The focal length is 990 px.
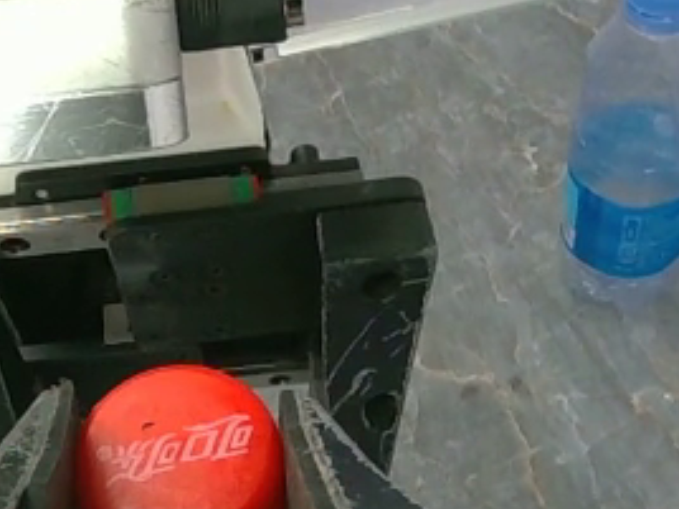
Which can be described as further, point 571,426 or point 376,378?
point 571,426

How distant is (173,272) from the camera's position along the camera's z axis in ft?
0.646

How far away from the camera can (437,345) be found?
0.575 metres

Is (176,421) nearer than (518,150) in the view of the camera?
Yes

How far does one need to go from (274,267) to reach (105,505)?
84mm

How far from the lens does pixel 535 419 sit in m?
0.544

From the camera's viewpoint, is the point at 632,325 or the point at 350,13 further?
the point at 350,13

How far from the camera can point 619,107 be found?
45.0 cm

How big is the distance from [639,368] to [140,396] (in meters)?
0.460

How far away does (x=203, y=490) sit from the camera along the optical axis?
0.410ft

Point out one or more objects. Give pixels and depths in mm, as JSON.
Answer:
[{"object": "red cap", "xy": [181, 462], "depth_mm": 128}]

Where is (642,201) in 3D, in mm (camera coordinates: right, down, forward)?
(138, -24, 481)

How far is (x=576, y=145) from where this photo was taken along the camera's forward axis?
1.614ft

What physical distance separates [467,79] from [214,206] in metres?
0.519

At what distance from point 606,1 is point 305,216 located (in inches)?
22.59

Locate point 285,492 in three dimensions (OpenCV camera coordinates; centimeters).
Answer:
(-0.6, 2.5, 10.5)

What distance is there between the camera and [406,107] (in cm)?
67.6

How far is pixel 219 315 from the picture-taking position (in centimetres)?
21.2
